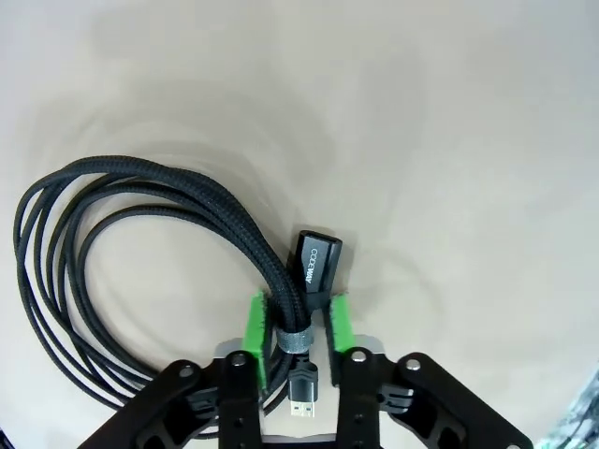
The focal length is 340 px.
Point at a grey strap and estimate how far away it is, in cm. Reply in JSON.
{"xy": [298, 341], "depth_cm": 13.8}
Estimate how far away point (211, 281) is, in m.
0.15
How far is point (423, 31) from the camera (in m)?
0.11
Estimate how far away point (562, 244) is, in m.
0.14
